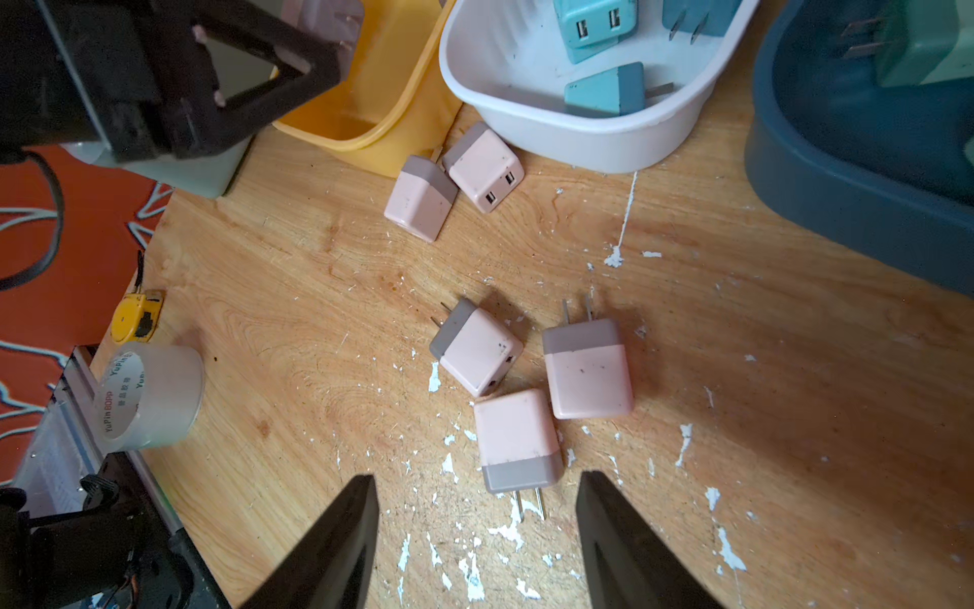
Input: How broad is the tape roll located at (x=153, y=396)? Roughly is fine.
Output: 10 cm, roughly.
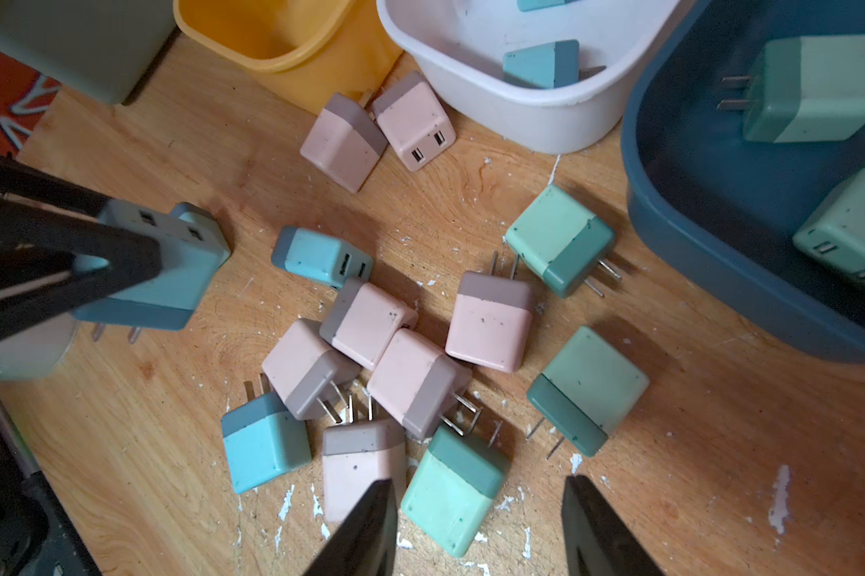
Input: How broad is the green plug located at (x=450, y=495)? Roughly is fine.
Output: 4 cm, roughly.
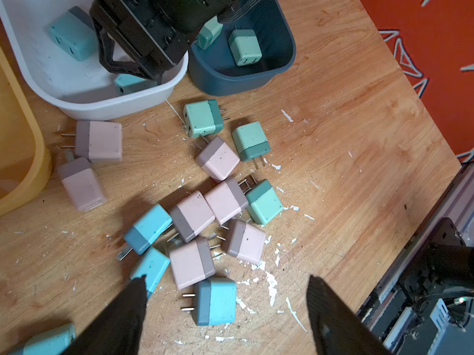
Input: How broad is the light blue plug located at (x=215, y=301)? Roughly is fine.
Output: 5 cm, roughly.
